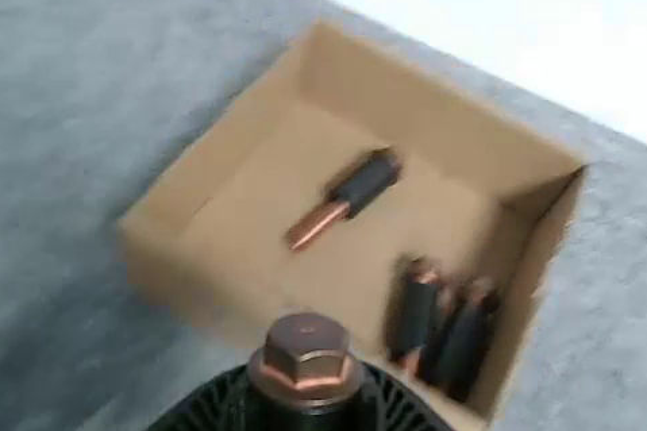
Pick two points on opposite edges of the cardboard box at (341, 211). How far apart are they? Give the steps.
Physical size ≈ 15.8 cm
Edges: (193, 143), (538, 302)
Apparent size = √((538 - 193)² + (302 - 143)²) = 380 px
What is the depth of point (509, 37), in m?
0.362
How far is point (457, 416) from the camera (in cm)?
21.5
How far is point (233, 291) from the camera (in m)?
0.221
